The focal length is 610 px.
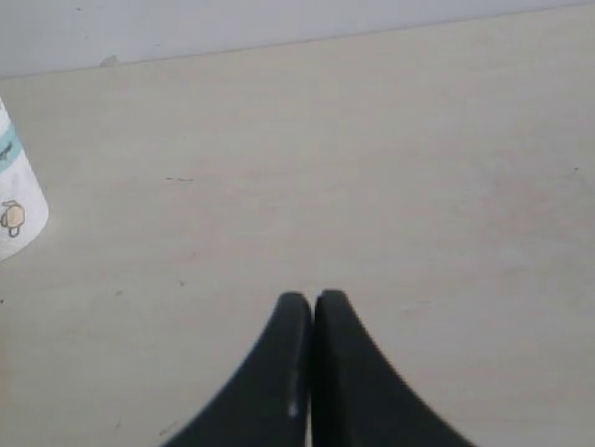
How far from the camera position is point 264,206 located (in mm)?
438

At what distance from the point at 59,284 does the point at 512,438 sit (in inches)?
11.11

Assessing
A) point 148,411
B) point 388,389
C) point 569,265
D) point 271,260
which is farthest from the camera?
point 271,260

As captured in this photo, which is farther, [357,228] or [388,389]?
[357,228]

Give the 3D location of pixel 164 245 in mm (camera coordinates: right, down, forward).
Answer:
(-89, 15, 419)

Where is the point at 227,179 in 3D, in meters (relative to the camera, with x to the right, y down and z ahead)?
(-0.054, -0.034, 0.471)

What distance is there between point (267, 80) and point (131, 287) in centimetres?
28.1

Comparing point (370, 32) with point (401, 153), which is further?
point (370, 32)

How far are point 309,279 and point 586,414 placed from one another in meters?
0.162

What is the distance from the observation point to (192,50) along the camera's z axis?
663 mm

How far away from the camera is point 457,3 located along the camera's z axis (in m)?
0.634

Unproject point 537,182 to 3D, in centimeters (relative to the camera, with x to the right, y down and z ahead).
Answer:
(16.4, -2.8, 41.7)

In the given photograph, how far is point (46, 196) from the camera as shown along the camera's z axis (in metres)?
0.486

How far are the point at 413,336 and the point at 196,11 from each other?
44.8 cm

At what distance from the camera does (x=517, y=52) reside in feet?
1.871

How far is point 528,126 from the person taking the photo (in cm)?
47.1

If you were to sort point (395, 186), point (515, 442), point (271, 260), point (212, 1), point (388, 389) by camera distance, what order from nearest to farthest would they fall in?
point (388, 389) → point (515, 442) → point (271, 260) → point (395, 186) → point (212, 1)

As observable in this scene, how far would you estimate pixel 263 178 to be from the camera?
1.523 feet

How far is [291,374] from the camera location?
88mm

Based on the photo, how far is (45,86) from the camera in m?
0.651

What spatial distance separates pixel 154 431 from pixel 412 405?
0.256m

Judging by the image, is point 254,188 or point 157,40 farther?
point 157,40

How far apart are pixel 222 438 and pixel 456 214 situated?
0.351 meters
